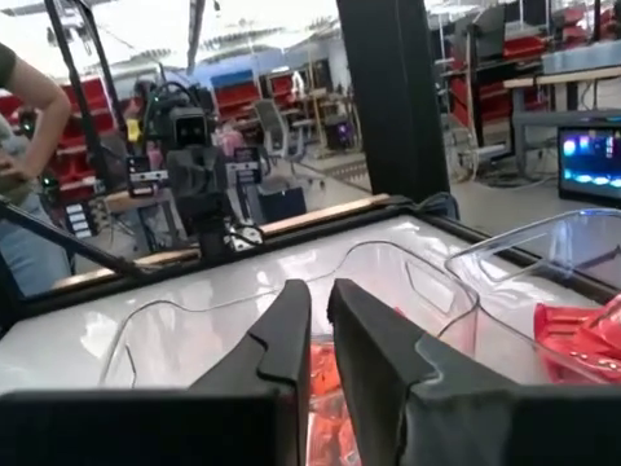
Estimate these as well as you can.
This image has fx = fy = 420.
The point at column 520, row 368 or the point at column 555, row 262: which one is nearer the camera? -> point at column 520, row 368
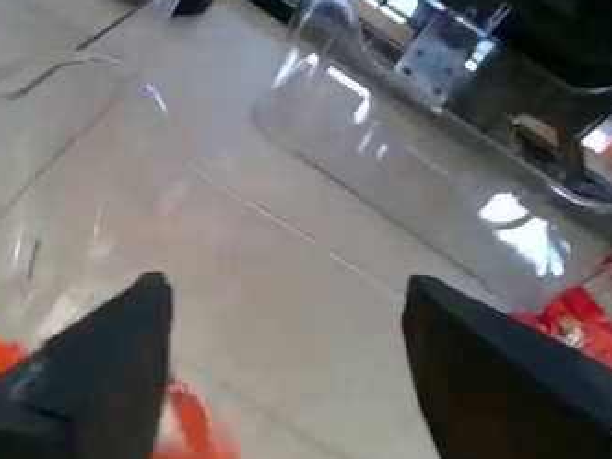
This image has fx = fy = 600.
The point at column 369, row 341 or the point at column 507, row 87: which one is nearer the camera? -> point at column 369, row 341
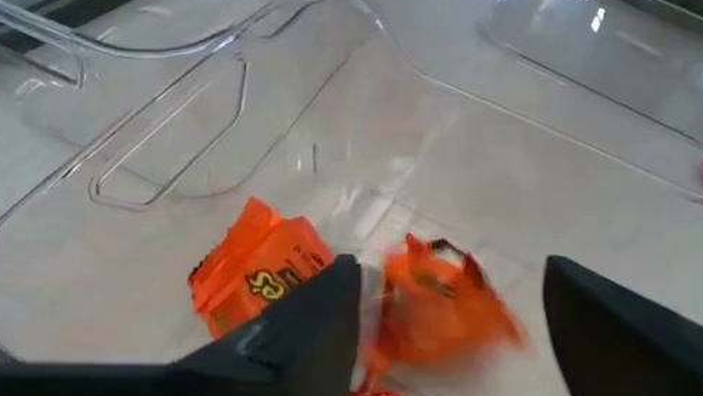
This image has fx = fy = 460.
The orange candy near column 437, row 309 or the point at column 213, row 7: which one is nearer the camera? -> orange candy near column 437, row 309
